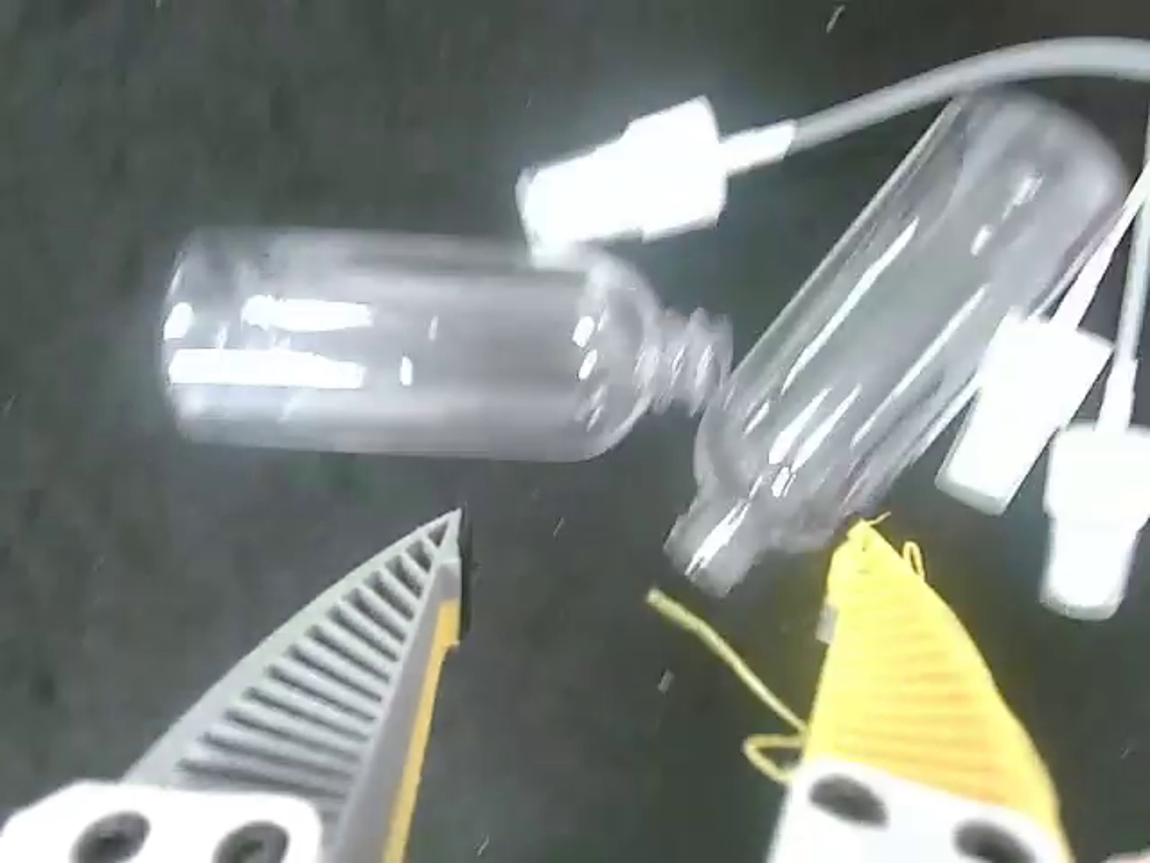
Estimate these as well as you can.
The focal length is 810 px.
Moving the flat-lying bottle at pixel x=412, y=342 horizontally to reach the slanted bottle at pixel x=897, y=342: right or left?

Right

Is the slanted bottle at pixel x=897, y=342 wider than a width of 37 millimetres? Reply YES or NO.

YES

